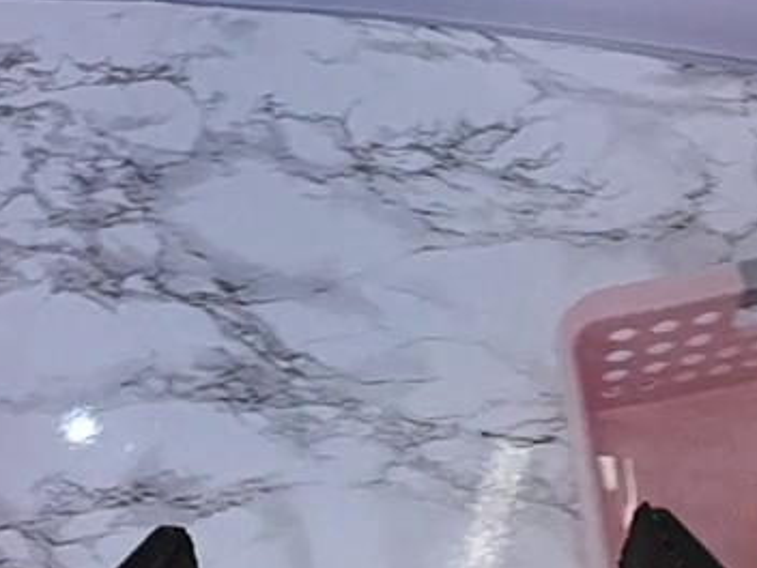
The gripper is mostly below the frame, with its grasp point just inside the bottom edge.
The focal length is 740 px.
the pink basket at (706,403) L/R of the gripper: right
end effector to the pink basket axial: 15cm
